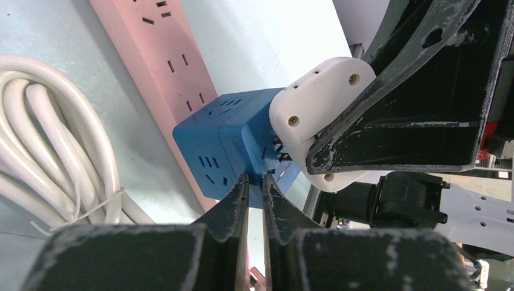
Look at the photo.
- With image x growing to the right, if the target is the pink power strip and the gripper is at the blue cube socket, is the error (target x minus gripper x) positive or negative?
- negative
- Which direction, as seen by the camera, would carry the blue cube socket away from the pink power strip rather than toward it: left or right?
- right
